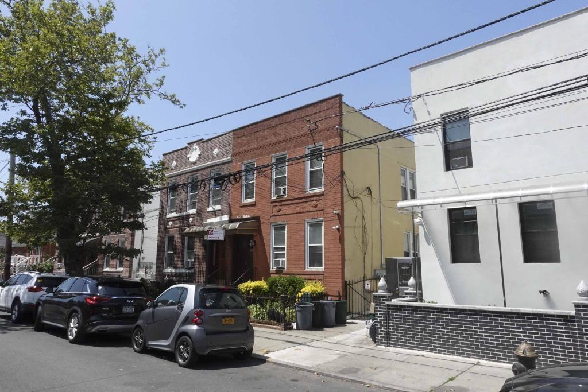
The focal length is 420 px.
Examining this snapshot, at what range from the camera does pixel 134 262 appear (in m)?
25.1

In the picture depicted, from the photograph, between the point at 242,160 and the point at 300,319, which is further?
the point at 242,160

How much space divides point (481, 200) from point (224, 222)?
12673 millimetres

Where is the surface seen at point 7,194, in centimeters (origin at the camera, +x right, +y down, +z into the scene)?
(-1175, -7, 1703)

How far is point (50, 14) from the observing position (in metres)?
17.5

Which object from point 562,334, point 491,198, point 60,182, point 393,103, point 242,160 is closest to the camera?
point 562,334

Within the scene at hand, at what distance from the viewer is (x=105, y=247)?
1788 centimetres

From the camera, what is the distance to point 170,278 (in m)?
22.2

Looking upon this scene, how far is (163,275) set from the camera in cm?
2273

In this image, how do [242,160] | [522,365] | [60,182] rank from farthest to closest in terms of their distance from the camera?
1. [242,160]
2. [60,182]
3. [522,365]

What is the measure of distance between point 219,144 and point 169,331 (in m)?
13.6

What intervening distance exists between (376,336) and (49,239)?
14.6m

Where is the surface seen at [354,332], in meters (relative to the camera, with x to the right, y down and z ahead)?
(1.75, 3.98, 12.11)

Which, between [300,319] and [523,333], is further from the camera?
[300,319]

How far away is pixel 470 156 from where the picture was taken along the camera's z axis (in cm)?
1105

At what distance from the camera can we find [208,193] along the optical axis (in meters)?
21.0

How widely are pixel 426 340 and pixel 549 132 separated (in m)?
5.61

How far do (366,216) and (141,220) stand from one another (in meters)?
14.5

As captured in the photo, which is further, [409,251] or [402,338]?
[409,251]

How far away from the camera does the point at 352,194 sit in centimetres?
1609

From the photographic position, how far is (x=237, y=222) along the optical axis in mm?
18672

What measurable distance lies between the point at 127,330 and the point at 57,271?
80.3 feet

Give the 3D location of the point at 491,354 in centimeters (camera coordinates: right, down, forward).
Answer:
(398, 319, 837)
